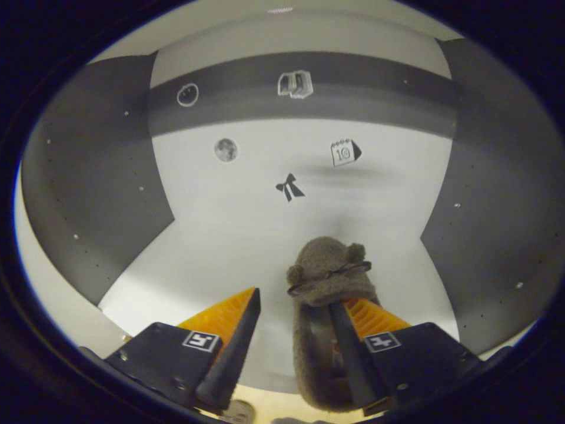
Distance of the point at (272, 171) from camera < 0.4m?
Yes.
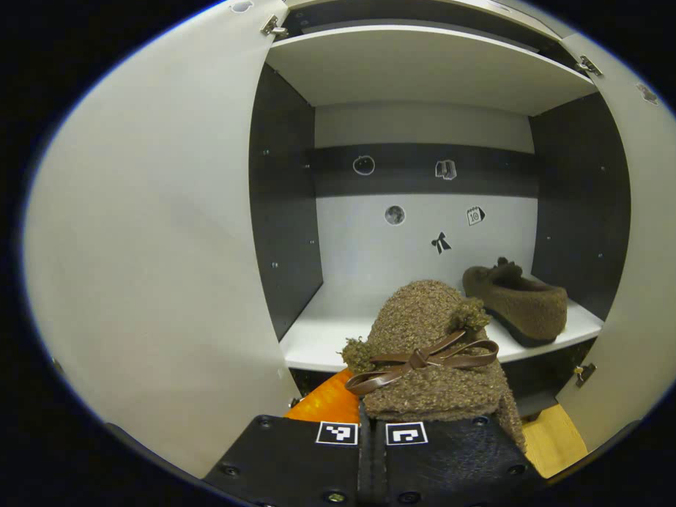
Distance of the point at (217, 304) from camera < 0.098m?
No.
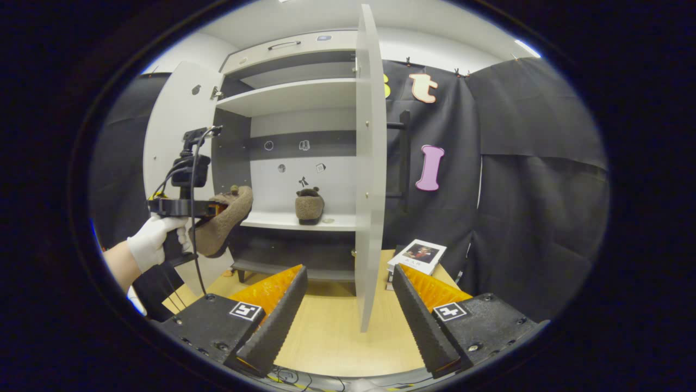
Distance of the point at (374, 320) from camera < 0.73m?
Yes.
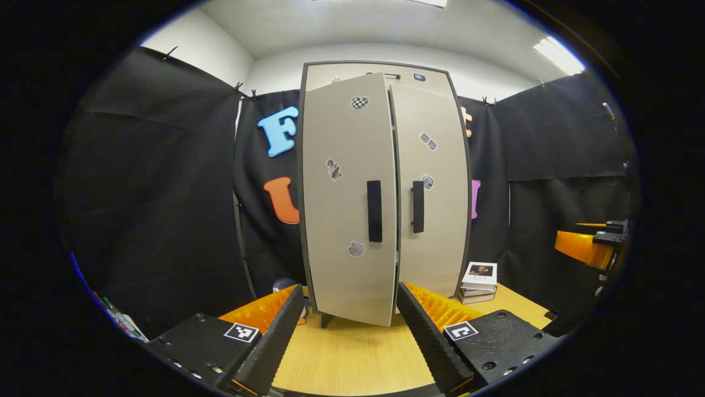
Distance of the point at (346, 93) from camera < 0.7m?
Yes.
